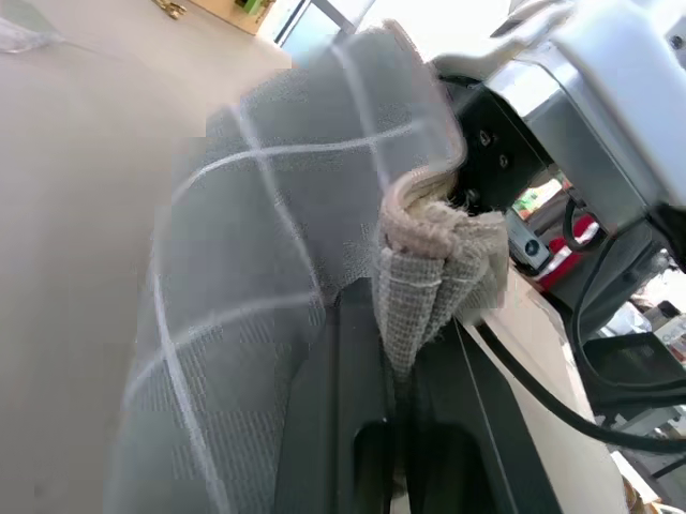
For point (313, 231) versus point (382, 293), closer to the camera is point (382, 293).
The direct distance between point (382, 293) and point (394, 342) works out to 0.8 centimeters.
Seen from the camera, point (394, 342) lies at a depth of 6.4 centimeters.
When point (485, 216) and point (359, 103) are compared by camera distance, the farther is point (359, 103).
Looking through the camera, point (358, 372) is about 6.0 centimeters away.
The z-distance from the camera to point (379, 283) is 6.3 centimeters.
